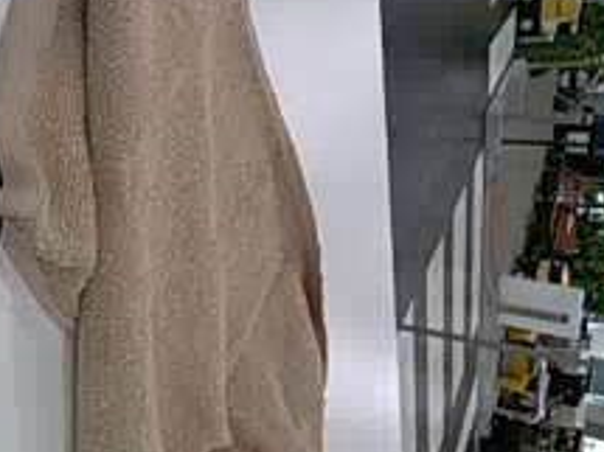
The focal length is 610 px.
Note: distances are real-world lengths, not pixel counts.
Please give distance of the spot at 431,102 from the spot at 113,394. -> approx. 4.39 metres
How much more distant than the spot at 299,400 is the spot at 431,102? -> approx. 4.02 metres
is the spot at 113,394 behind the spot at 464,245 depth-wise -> no
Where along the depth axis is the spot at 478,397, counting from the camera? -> approx. 7.84 metres
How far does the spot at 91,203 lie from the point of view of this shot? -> approx. 0.26 metres
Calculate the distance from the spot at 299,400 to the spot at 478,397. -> approx. 7.95 metres
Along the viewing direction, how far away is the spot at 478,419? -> approx. 8.03 metres
